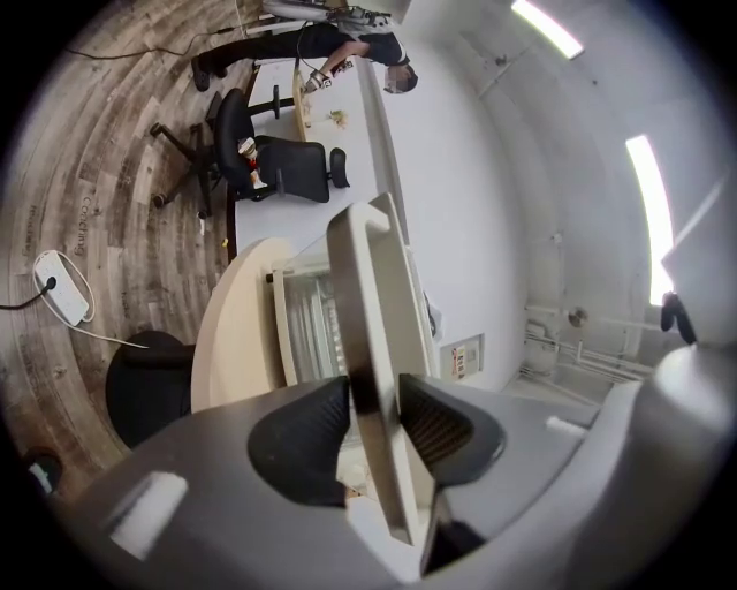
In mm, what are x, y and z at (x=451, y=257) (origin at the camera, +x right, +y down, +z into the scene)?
(688, -307, 1392)

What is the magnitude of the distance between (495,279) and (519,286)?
0.47 meters

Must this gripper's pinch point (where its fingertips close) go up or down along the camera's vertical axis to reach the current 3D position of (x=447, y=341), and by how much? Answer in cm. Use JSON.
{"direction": "down", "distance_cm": 37.8}

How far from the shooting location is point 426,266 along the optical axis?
4.406 feet

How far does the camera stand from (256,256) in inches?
9.49

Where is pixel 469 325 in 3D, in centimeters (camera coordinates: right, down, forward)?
(91.4, 30.2, 148.6)

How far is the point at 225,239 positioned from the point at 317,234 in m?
0.74

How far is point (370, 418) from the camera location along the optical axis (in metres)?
0.09

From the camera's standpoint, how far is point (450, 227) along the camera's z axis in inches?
53.99

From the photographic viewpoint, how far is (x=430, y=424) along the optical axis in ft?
0.23

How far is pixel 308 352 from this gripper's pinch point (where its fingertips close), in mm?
217

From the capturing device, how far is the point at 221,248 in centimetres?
104.1

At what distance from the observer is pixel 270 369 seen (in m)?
0.22

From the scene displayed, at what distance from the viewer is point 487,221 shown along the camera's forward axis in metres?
1.46

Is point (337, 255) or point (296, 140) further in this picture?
point (296, 140)

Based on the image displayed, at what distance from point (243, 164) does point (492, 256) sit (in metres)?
2.04

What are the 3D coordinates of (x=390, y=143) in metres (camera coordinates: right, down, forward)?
(0.168, -1.300, 1.223)

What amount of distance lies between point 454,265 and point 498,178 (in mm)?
1273

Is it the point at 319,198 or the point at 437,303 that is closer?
the point at 319,198

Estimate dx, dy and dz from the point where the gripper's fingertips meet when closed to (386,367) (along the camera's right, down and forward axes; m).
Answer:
(0.000, -0.012, -0.016)

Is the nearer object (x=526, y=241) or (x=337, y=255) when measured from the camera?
(x=337, y=255)

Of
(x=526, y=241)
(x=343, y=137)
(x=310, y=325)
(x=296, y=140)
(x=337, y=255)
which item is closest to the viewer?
(x=337, y=255)

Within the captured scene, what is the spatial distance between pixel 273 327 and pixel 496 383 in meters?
2.40

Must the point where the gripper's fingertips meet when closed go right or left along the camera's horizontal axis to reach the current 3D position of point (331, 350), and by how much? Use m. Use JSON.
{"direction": "left", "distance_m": 0.080}

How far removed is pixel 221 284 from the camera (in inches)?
6.61

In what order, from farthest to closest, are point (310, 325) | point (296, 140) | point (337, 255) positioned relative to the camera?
point (296, 140) > point (310, 325) > point (337, 255)

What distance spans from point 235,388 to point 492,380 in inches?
92.08
